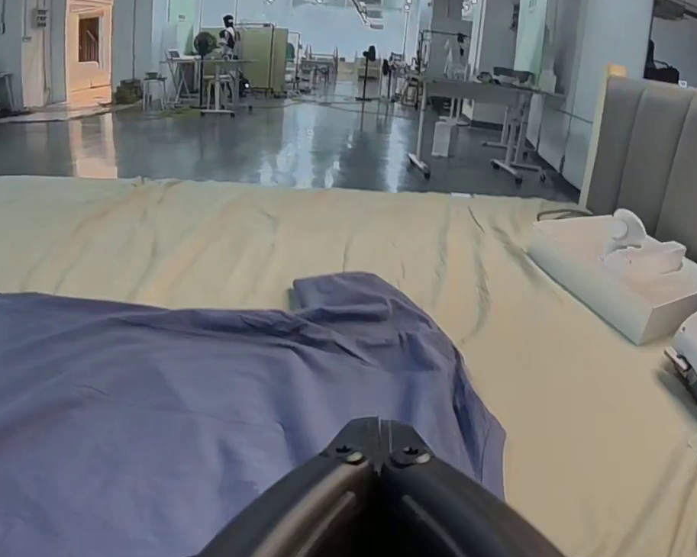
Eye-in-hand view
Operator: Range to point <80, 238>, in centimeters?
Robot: 68.8cm
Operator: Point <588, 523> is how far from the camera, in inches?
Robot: 11.0in
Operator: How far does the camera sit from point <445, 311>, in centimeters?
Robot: 55.8cm
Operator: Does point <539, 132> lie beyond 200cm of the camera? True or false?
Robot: true
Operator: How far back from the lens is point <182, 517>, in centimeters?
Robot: 28.2cm
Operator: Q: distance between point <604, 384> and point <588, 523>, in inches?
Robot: 7.7in
